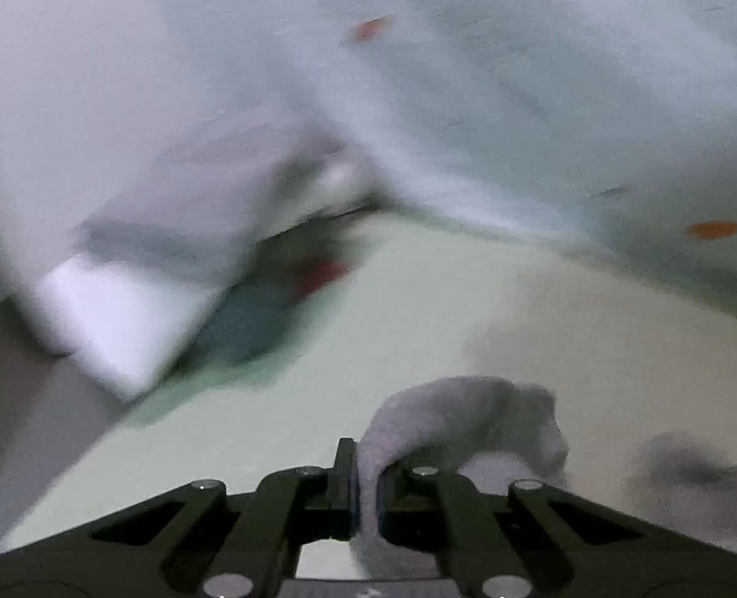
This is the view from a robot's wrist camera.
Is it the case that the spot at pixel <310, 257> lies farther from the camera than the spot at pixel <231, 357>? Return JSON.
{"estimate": true}
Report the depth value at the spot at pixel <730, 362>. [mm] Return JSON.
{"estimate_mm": 373}
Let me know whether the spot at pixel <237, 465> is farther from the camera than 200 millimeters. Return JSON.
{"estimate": true}
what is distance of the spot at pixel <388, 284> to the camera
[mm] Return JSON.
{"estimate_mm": 559}
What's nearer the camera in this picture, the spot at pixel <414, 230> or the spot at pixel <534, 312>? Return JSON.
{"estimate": "spot at pixel <534, 312>"}
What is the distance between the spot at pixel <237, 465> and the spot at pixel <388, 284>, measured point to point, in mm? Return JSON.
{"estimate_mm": 275}
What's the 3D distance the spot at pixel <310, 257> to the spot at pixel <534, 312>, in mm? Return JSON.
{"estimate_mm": 262}
